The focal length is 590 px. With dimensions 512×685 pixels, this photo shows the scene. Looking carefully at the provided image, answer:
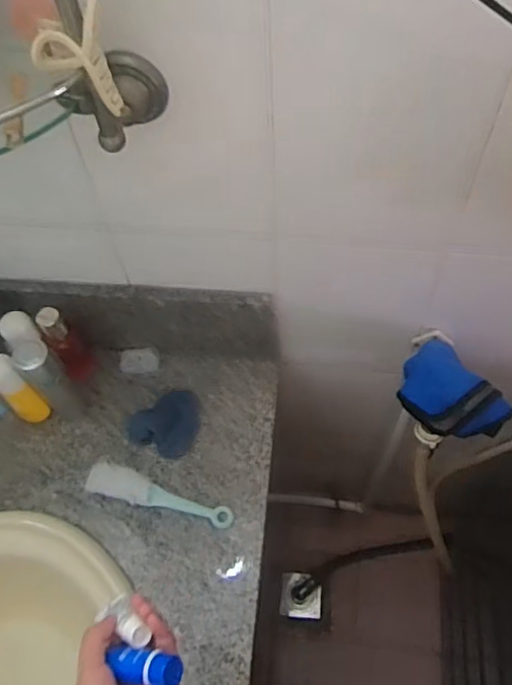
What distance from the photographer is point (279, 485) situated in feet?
4.578

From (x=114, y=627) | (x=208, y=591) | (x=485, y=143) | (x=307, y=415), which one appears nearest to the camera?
(x=114, y=627)

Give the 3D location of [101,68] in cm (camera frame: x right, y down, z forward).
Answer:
(-11.7, -20.8, 45.4)

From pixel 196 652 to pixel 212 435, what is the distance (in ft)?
0.915

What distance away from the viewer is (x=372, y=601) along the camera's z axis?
1479 mm

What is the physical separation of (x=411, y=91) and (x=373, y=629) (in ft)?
4.394

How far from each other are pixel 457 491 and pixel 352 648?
1.586ft

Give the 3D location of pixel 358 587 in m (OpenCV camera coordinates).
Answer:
(0.259, 0.617, 1.490)

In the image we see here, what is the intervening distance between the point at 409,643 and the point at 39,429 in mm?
1075

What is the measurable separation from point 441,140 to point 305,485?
0.998 metres

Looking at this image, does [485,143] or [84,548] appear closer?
[485,143]

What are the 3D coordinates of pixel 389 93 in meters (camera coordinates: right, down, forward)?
(0.120, -0.223, 0.527)

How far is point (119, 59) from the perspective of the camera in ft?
1.668

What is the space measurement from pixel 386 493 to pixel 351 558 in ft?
0.672

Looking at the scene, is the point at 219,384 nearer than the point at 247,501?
No

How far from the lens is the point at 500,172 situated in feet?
1.856

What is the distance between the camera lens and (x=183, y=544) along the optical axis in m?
0.786

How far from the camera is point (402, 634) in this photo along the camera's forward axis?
1453 mm

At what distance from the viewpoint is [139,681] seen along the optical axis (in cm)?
43.6

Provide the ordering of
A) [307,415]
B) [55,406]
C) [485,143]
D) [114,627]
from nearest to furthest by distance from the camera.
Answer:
[114,627]
[485,143]
[55,406]
[307,415]

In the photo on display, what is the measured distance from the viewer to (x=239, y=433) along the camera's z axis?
856 mm

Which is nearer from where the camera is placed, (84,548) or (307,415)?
(84,548)

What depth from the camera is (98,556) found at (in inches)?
31.01
